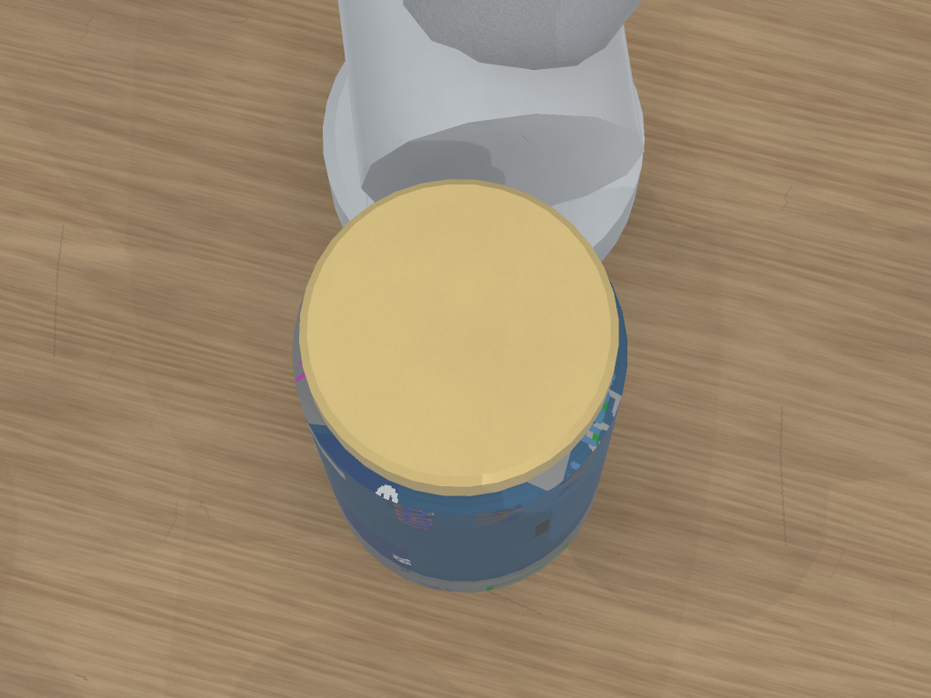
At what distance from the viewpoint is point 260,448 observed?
61.9cm

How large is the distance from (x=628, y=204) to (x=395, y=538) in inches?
5.44

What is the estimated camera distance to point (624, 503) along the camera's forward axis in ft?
2.012

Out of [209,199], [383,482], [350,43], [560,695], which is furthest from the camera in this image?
[209,199]

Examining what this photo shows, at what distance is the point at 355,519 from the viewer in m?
0.557

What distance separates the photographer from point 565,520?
21.52 inches

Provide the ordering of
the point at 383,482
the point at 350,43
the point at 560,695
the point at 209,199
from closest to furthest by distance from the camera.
the point at 383,482, the point at 350,43, the point at 560,695, the point at 209,199

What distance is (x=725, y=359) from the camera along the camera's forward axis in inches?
24.60

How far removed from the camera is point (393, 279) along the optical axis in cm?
47.4

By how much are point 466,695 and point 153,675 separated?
93mm

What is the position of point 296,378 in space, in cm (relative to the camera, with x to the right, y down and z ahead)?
(-4.1, 0.7, 48.8)

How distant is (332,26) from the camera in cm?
65.5

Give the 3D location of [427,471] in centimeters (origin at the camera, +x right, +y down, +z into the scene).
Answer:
(-0.9, 2.8, 46.2)

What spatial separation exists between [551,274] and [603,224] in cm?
13.1

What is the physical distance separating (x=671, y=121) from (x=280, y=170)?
0.412ft

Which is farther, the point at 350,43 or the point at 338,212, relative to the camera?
the point at 338,212

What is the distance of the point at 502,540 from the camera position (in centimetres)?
52.1

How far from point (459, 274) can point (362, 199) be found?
0.441 feet

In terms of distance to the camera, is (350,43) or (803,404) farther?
(803,404)

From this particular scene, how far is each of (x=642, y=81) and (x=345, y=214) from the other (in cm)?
11.2

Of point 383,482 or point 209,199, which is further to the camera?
point 209,199

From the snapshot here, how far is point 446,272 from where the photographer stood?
47.5cm

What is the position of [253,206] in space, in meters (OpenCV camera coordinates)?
(-0.067, -0.045, 0.640)
